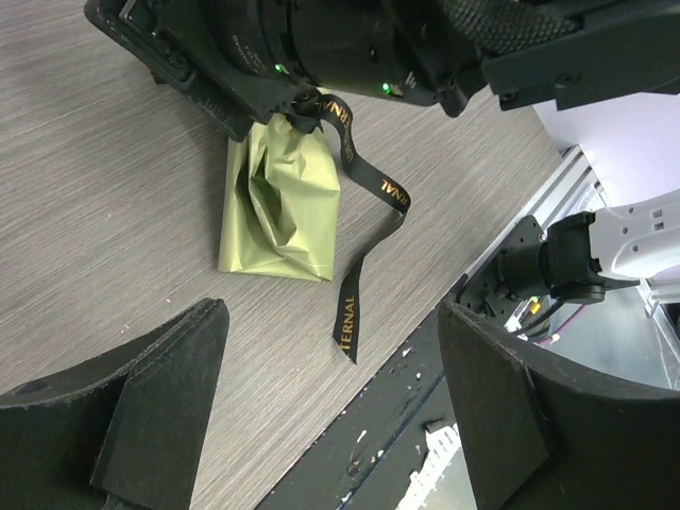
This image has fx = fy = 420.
1. How far is pixel (312,220) from pixel (324,41)? Answer in m. Roughly is fine. Just the number.
0.21
2. How far is pixel (235,172) from pixel (318,480)? Answer in m. Roughly is fine. Just the number.
0.27
3. How far is pixel (129,74) from pixel (540,359)? Answer in m. Roughly is fine. Just the number.
0.37
4. How far is pixel (540,359) from where the picture was taken? Answer in m. Roughly is fine. Just the number.
0.09
5. From the camera, how far is pixel (235,172)? Answer in m. Roughly is fine. Just the number.
0.33
6. What's the depth of pixel (312,220) in this frame? Answer in m. Roughly is fine. Just the number.
0.35
